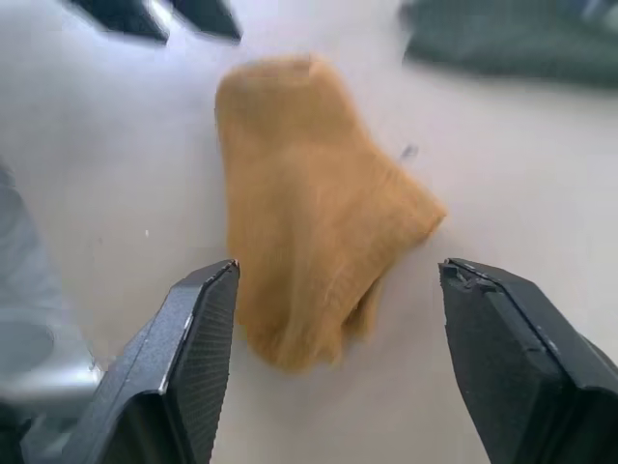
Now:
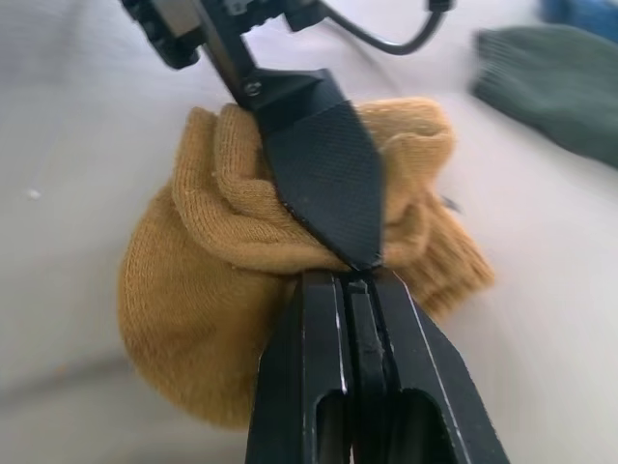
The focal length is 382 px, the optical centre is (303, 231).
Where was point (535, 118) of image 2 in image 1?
[459, 62]
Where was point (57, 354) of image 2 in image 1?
hidden
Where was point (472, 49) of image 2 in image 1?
[400, 18]
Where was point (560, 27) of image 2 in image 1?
out of view
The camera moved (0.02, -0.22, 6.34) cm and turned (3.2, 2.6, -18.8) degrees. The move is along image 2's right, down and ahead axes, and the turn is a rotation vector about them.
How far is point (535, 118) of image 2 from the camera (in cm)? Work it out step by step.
Match in image 1: (459, 62)
Lens distortion: small
With the camera's turn undone = (459, 62) rotated by (-3.2, -2.6, 18.8) degrees = (477, 143)
Disparity in x = 477 - 535 = -58 px
Pixels from centre = 477 - 303 = 174 px
Depth = (focal length * move right - pixels from centre * move ahead) / disparity = (382 * 0.02 - 174 * 6.34) / (-58) = (7.64 - 1103.16) / (-58) = -1095.52 / (-58) = 18.9 cm
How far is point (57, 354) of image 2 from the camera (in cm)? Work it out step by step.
Match in image 1: hidden, so can't triangulate
Depth ≈ 9.6 cm
